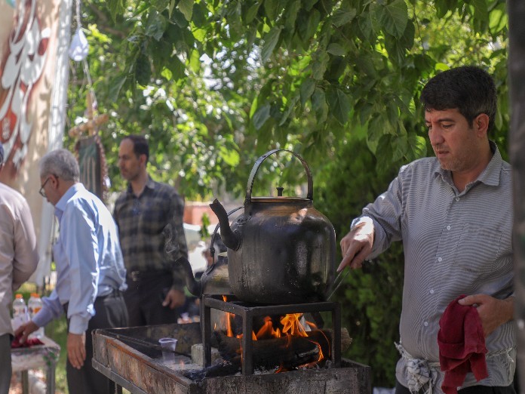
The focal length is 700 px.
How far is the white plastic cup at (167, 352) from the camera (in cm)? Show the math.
Edge pixels: (167, 337), (167, 362)
Real size ≈ 12.3 cm
Size in the image = 362 - 337 = 25 px
Depth = focal length * real size / size in the image = 700 * 12.3 / 25 = 344.4 cm
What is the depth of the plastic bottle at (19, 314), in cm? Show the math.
Edge pixels: (16, 293), (16, 329)
Real size ≈ 26.0 cm
Size in the image = 329 - 293 = 36 px
Depth = focal length * real size / size in the image = 700 * 26.0 / 36 = 505.6 cm
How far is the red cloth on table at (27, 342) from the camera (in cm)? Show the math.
Edge pixels: (11, 344), (43, 343)
Real size ≈ 22.4 cm
Size in the image = sqrt((43 - 11)^2 + (344 - 343)^2) = 32 px
Depth = focal length * real size / size in the image = 700 * 22.4 / 32 = 490.0 cm
